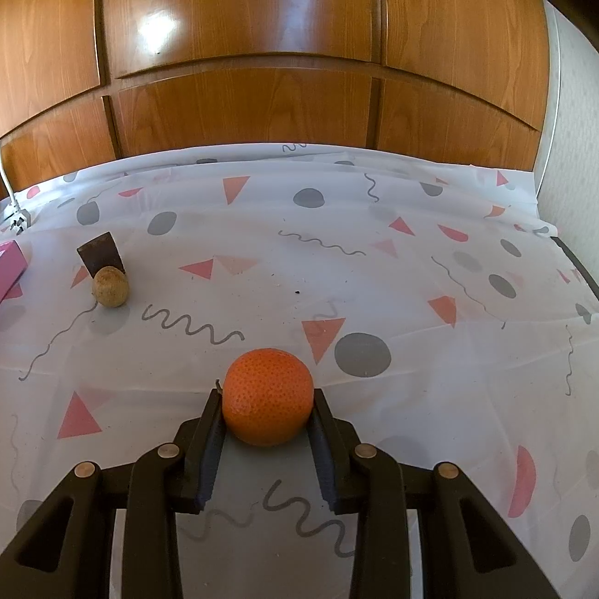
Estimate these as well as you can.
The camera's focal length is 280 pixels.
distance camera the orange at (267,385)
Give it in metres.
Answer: 0.097 metres
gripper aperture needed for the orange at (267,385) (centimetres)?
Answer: 3.4 centimetres
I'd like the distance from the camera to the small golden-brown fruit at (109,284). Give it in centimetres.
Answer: 15.5 centimetres
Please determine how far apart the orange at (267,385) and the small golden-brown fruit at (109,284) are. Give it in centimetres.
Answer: 12.2 centimetres
